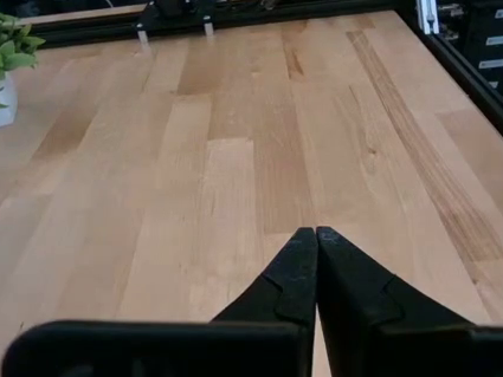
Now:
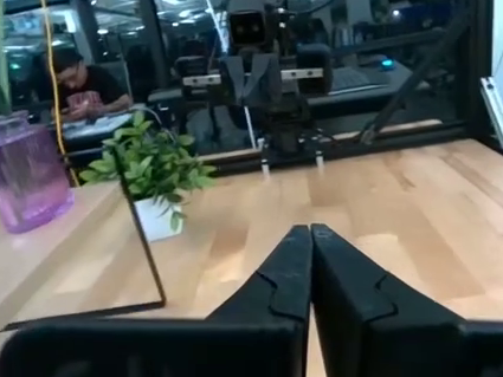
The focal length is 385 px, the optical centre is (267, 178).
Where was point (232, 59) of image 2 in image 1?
out of view
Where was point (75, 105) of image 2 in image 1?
out of view
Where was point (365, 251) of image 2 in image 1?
[210, 160]
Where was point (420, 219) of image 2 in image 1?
[289, 119]
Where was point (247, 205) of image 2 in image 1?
[104, 86]
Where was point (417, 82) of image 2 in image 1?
out of view
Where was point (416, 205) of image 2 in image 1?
[292, 99]
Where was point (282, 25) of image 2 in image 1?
out of view
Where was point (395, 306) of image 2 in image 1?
on the gripper
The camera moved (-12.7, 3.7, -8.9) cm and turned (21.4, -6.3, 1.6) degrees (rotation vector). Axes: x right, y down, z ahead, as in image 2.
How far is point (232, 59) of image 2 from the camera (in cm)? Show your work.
In image 1: out of view, so can't triangulate
Estimated depth ≈ 45.3 cm
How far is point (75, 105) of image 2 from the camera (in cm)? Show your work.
In image 1: out of view, so can't triangulate
Estimated depth ≈ 259.0 cm
